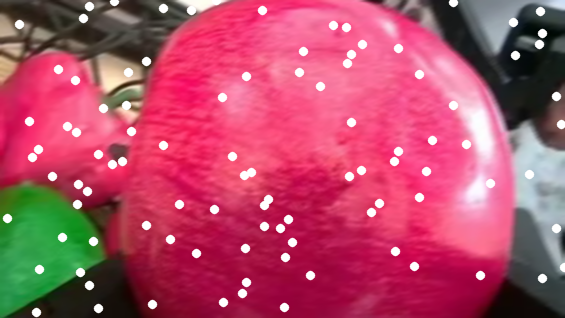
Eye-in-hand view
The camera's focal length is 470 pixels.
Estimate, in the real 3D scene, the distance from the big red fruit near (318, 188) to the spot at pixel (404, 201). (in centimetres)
1.3
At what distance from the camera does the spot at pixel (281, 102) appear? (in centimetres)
7.3
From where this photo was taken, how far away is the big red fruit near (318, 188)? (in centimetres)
7.2
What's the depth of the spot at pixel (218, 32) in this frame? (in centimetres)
7.8
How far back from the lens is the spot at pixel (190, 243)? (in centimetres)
7.4
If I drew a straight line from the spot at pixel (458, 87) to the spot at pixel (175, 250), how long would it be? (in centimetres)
5.4
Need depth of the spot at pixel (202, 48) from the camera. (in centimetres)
7.8
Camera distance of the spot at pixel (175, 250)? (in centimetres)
7.6
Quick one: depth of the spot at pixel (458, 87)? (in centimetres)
8.0
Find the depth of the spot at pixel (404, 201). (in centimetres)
7.3
